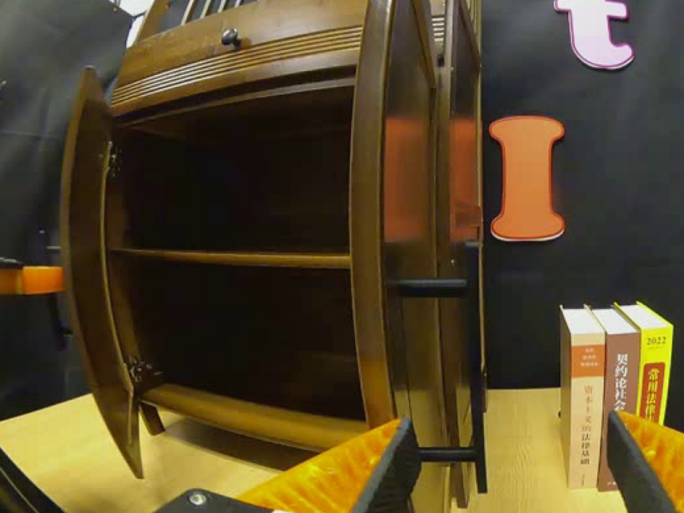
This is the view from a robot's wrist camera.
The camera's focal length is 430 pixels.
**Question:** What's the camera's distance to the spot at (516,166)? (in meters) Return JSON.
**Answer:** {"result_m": 0.820}

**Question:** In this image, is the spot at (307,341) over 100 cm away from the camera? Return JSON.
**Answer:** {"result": false}

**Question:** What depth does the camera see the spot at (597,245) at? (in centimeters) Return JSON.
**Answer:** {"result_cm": 77.3}

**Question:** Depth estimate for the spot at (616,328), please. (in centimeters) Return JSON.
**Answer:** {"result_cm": 40.1}

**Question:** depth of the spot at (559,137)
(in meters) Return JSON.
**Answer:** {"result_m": 0.781}

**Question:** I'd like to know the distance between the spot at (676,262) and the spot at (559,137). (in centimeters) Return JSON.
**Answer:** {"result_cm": 42.1}

